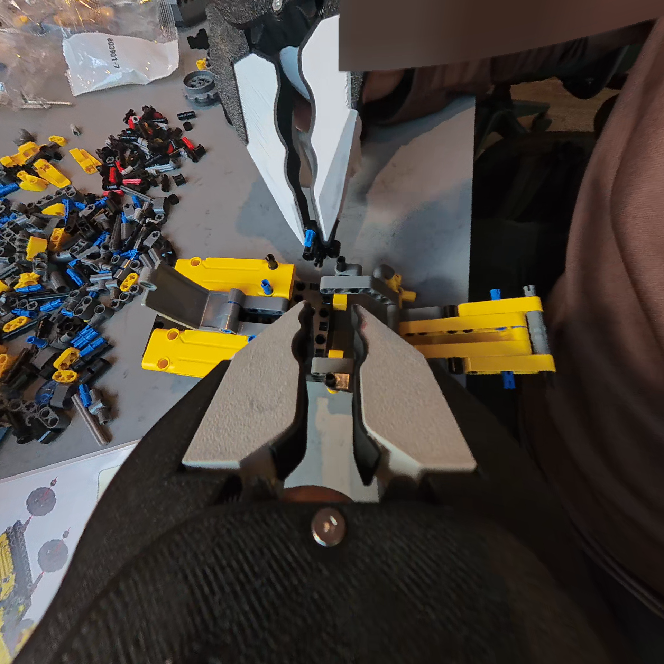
Where along the depth axis is pixel 249,345, counting from the camera (mm)? Just the number. 101
Estimate the distance that separates the grey wheel hub near 199,84 and pixel 49,573. [mm] Just the number. 383
Estimate how far from the lens the grey wheel hub near 199,84 is. [mm] Just the number. 269
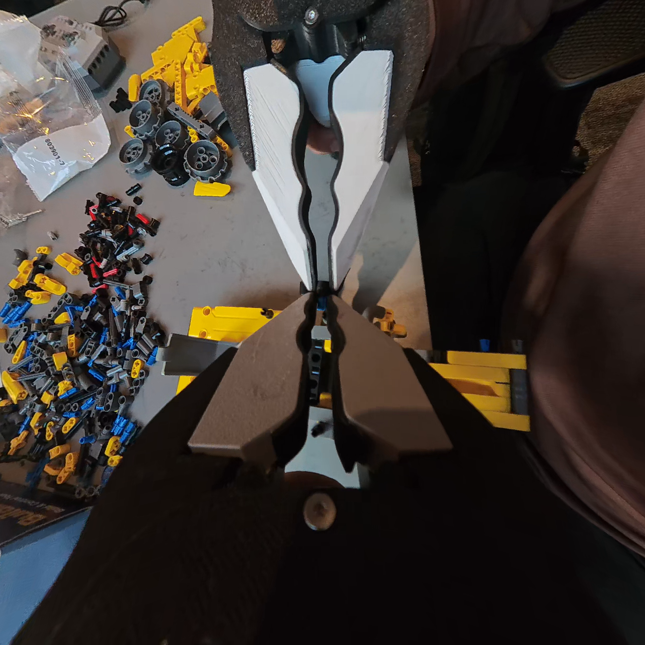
Where along the depth axis is pixel 477,284, counting from the camera (mm)? Just the number. 272
Estimate the distance that separates the grey table near 223,244 and pixel 344,140. [mm] Just the number. 153
Estimate how far from the lens the grey table near 223,244 is. [mm] Just the number. 239
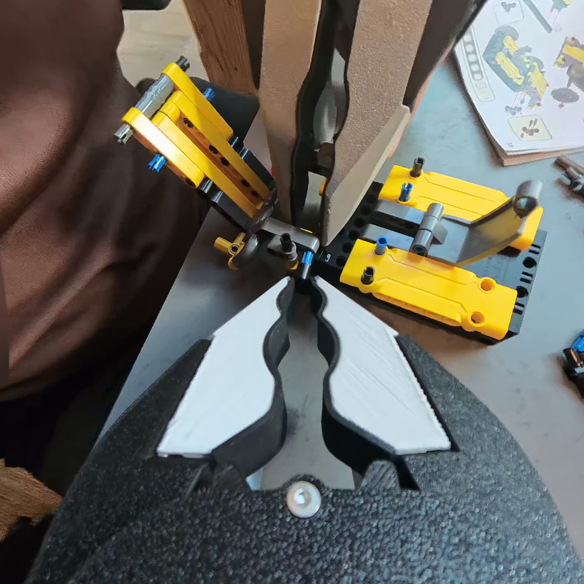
Where along the depth axis is pixel 255,370, counting from the camera (mm)? Just the number. 83
Estimate the distance that separates the open instruction booklet near 563,54 and the pin near 306,259. [mm] Just the number. 242
Estimate how far from the lens the model near 430,294 is. [mm] Just the number. 126
